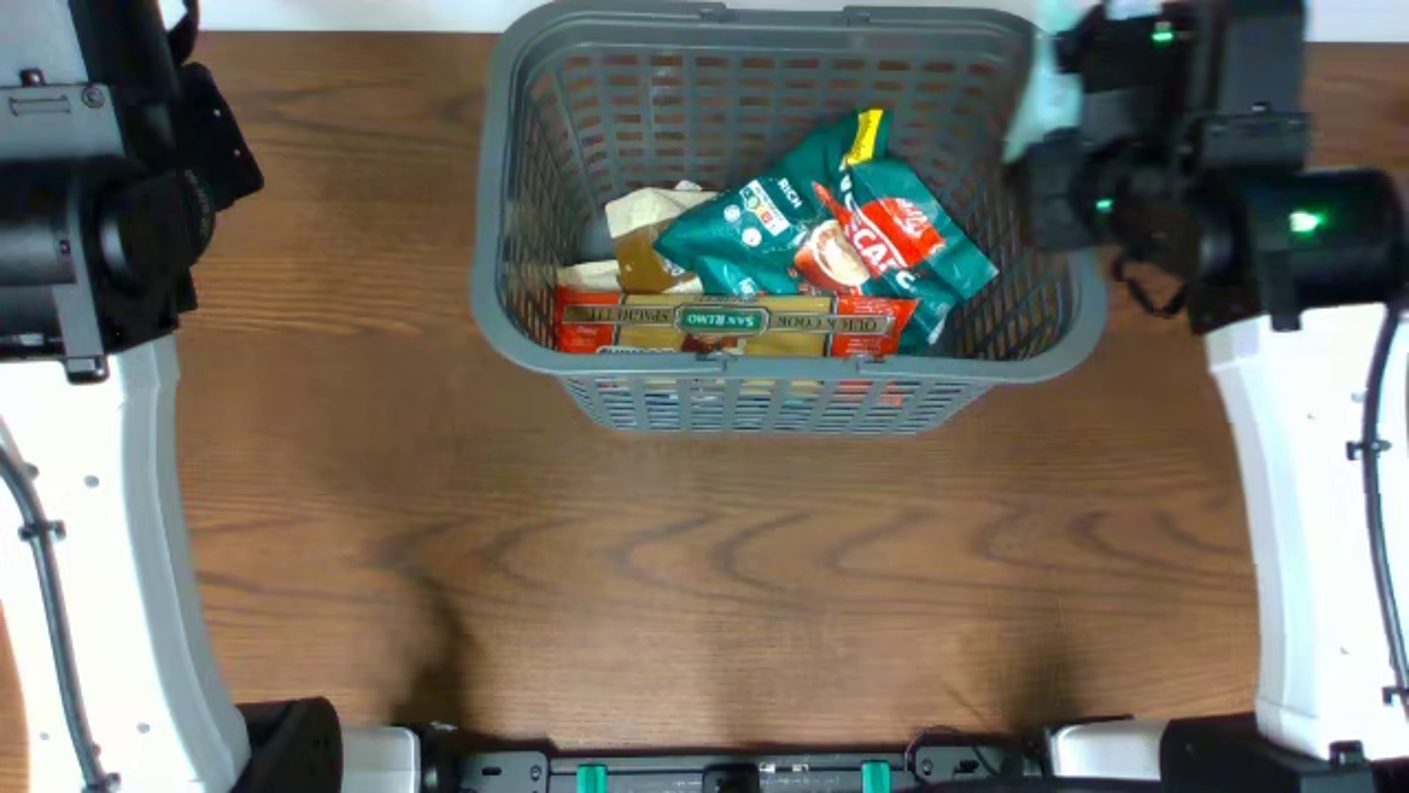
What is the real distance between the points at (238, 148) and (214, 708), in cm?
28.7
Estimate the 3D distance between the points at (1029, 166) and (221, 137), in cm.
43.5
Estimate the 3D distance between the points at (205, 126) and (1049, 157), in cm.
45.2
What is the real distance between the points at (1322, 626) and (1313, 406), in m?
0.087
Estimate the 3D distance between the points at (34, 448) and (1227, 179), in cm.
46.5
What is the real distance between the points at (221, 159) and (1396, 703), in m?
0.588
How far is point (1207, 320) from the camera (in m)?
0.437
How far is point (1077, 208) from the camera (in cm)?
56.3
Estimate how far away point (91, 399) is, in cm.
33.1
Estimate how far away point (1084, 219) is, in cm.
56.1
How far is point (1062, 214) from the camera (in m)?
0.580
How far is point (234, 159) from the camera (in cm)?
52.4
